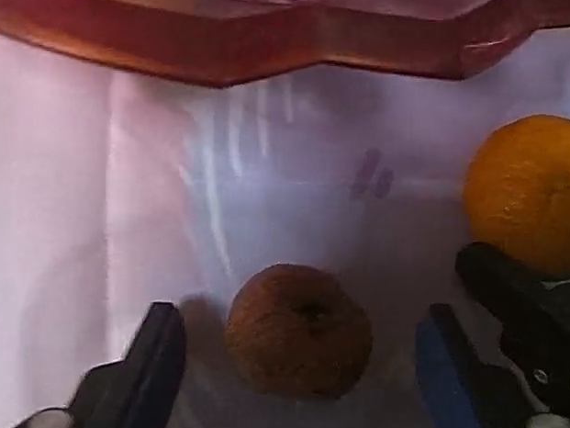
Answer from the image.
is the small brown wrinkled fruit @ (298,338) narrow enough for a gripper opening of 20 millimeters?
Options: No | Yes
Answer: No
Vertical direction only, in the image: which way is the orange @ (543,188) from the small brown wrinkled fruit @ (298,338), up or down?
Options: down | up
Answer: up
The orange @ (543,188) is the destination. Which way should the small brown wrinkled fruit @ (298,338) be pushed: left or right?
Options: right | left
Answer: right
